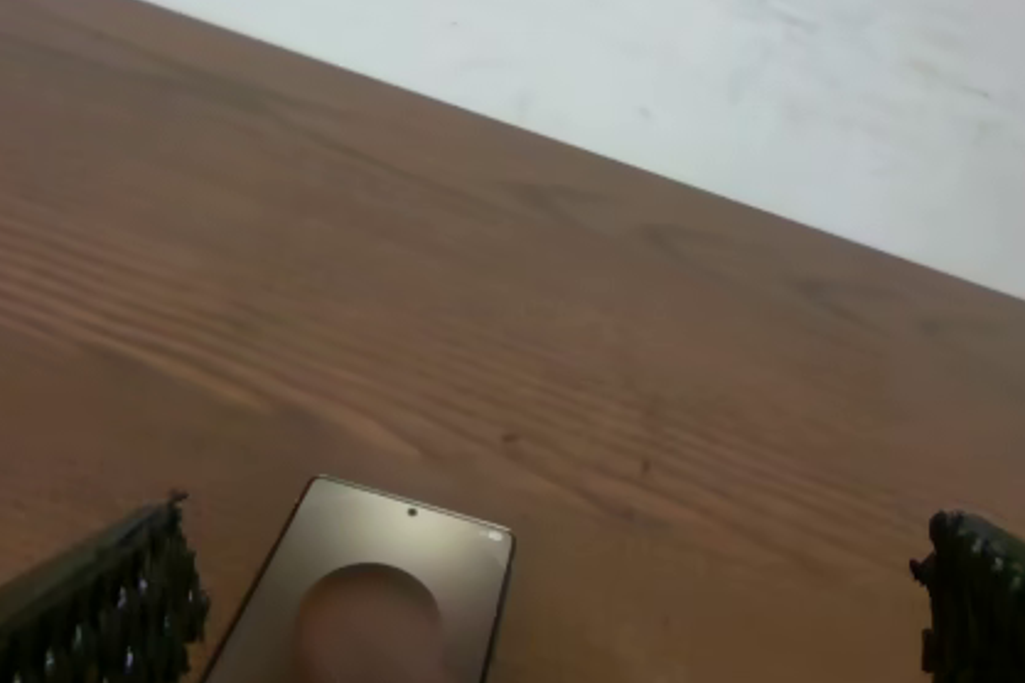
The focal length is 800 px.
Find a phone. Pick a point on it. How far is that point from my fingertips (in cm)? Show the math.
Where the fingertips would meet: at (573, 556), depth: about 9.5 cm
Phone: at (365, 627), depth: about 24.4 cm
Forward = object depth - fingertip depth = 24.4 - 9.5 = 14.9 cm
Right of the fingertips: about -6.6 cm
Down from the fingertips: about 7.5 cm
Total distance = sqrt(forward^2 + right^2 + down^2) = sqrt(14.9^2 + (-6.6)^2 + 7.5^2) = 17.9 cm
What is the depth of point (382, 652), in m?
0.241
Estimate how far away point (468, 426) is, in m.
0.338
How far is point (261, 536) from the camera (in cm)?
26.6
